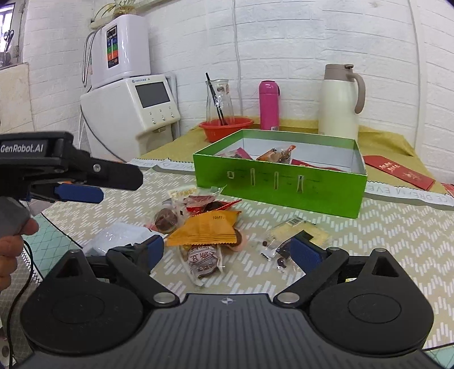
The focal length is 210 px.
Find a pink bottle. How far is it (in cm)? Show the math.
Location: (268, 105)
Edges: (259, 105), (279, 105)
Apparent span = 279 - 259 = 20 px
True span ≈ 6.3 cm
Distance = focal length · true span / apparent span = 210 · 6.3 / 20 = 66.2 cm
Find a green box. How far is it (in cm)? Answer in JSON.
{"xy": [278, 187], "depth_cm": 30.4}
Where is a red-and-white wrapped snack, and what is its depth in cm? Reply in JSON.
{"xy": [202, 261], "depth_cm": 19.5}
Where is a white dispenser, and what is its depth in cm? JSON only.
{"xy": [132, 110], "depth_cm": 67.3}
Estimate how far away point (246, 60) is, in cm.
66.7
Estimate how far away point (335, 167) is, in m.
0.434
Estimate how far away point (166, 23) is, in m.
0.706
